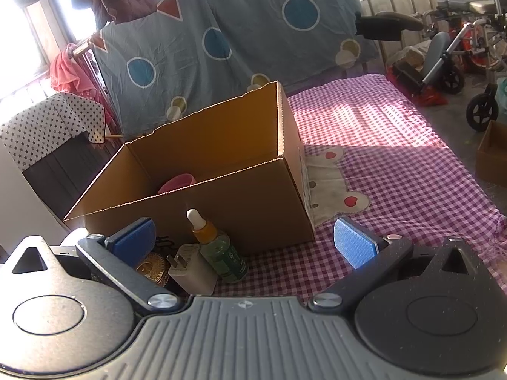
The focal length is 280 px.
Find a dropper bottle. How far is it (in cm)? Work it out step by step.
Pixel: (217, 250)
Endpoints: (202, 255), (227, 234)
Size in the image = sqrt((227 - 202)**2 + (255 - 234)**2) = 33 px
True size ~ 3.1 cm
Depth = focal length * true size / size in the image = 280 * 3.1 / 33 = 26.3 cm
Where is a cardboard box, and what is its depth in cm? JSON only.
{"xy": [242, 149], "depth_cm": 45.7}
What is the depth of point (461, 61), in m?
1.156
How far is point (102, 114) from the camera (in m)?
1.410
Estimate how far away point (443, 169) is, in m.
0.267
